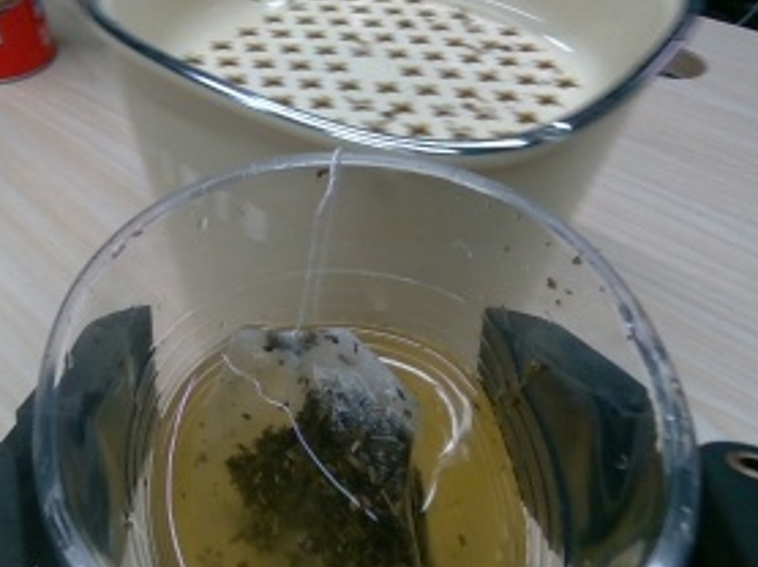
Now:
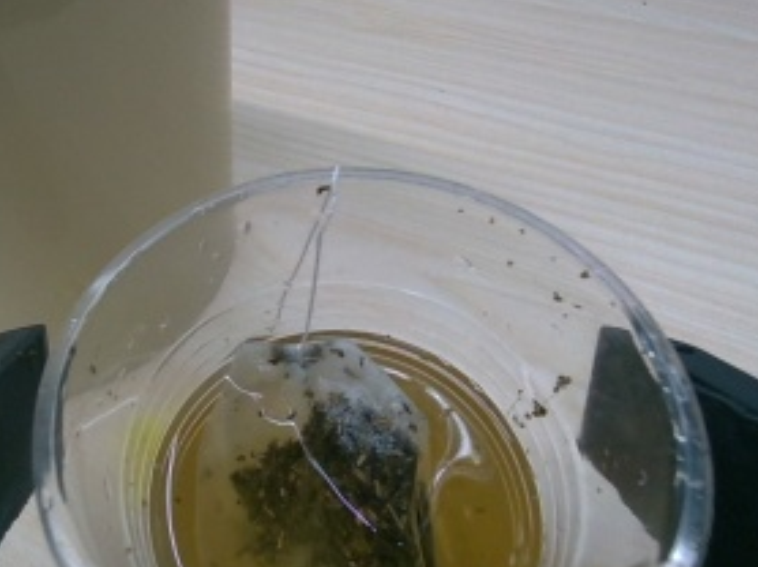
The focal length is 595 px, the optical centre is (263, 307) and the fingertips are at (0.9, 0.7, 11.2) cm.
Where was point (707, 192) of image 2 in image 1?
out of view
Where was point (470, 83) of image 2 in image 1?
[733, 211]
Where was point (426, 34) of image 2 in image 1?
[688, 150]
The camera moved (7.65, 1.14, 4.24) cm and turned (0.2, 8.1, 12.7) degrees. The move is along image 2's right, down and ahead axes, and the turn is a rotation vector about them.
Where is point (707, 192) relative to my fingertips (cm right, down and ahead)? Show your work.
In image 1: out of view, so can't triangulate
Depth ≈ 22.4 cm
Right of the camera ≈ 16.9 cm
Down from the camera ≈ -4.4 cm
Offset = (right, down, depth) - fingertips = (16.9, -4.4, 22.4) - (0.9, 0.7, 11.2) = (16.0, -5.1, 11.2) cm
Between the fingers? no
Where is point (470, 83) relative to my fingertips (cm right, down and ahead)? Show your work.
In image 1: (733, 211)
Lens distortion: small
With the camera's turn undone = (733, 211) rotated by (-0.2, -8.1, -12.7) degrees = (581, 138)
Shift in x = 581 - 470 = 111 px
Pixels from centre = 581 - 263 = 318 px
Depth = (focal length · move right - pixels from centre · move ahead) / shift = (595 · 7.65 - 318 · 4.24) / 111 = (4551.75 - 1348.32) / 111 = 3203.43 / 111 = 28.9 cm
Right of the camera = (x - centre x) · depth / focal length = (470 - 263) · 28.9 / 595 = 10.1 cm
Down from the camera = (y - centre y) · depth / focal length = (83 - 307) · 28.9 / 595 = -10.9 cm
Offset = (right, down, depth) - fingertips = (10.1, -10.9, 28.9) - (0.9, 0.7, 11.2) = (9.2, -11.6, 17.7) cm
Between the fingers? no
